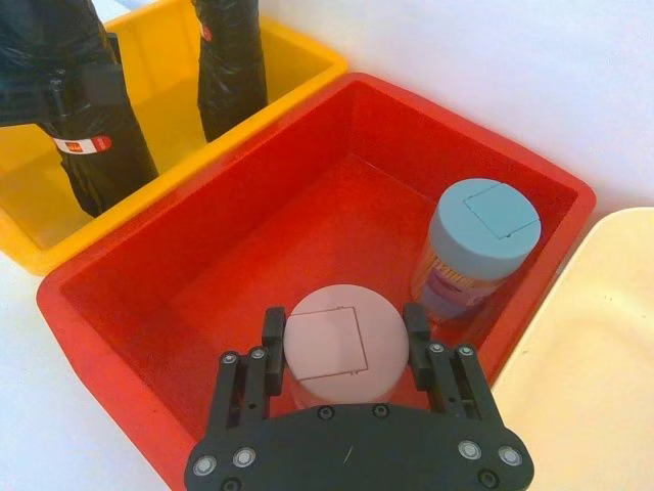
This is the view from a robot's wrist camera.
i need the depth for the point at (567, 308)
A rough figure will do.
25 cm
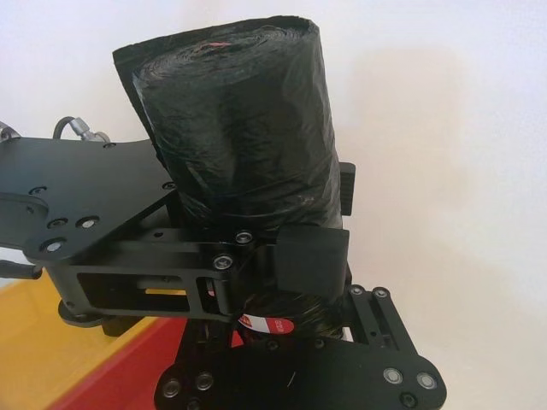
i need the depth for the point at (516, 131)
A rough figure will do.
20 cm
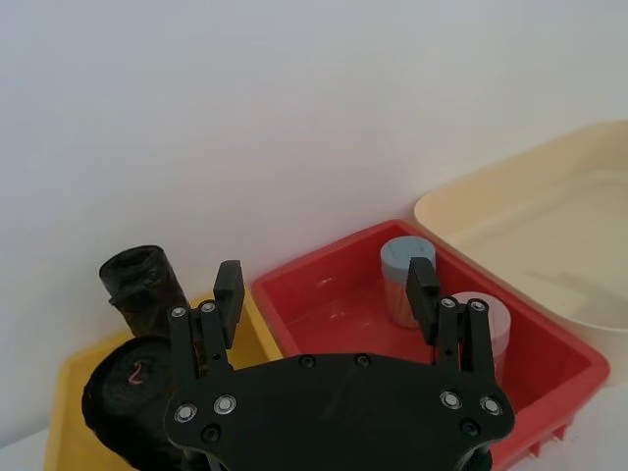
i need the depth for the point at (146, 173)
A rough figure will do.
31 cm
